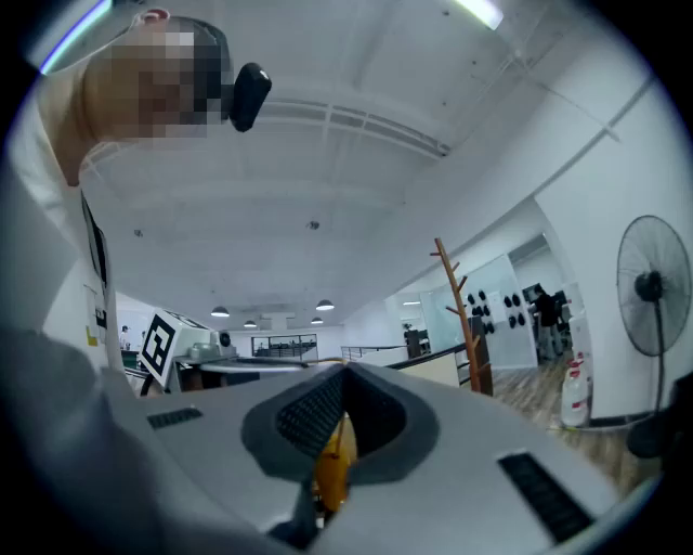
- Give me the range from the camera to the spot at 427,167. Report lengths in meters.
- 2.251 meters
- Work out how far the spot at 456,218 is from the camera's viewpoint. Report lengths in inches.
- 75.7 inches
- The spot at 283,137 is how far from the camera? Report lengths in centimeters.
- 164.7 centimeters
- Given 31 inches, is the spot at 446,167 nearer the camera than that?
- No
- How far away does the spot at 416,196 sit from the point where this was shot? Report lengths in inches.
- 101.8 inches
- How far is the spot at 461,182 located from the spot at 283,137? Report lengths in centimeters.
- 244.1 centimeters
